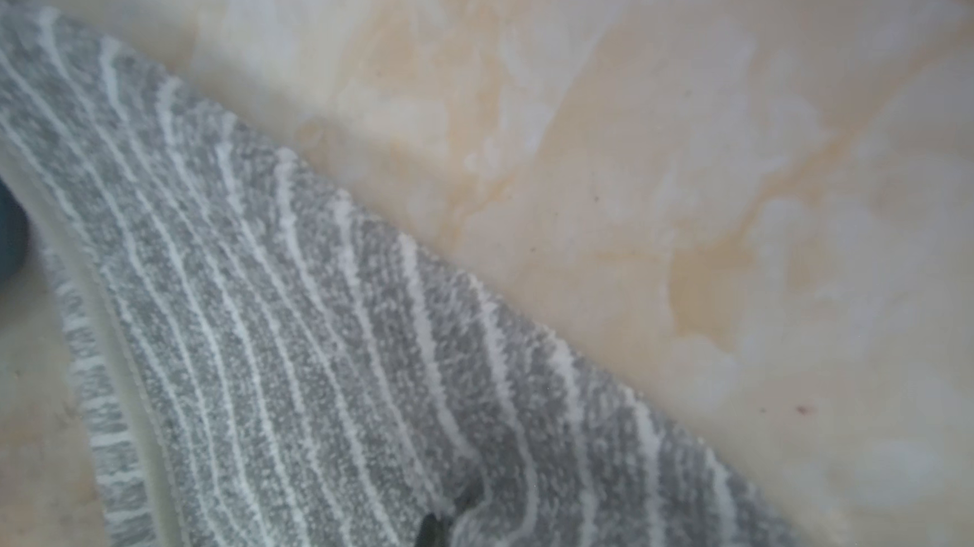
(1) Alignment to the dishcloth at column 292, row 357, two components please: lateral and vertical. Use cm.
Solution: 4.9 centimeters to the left, 3.0 centimeters up
(2) Measured only along the gripper's pointing direction, how far away from the fingertips is the dishcloth at column 292, row 357? Use cm.
Solution: 1.9 centimeters
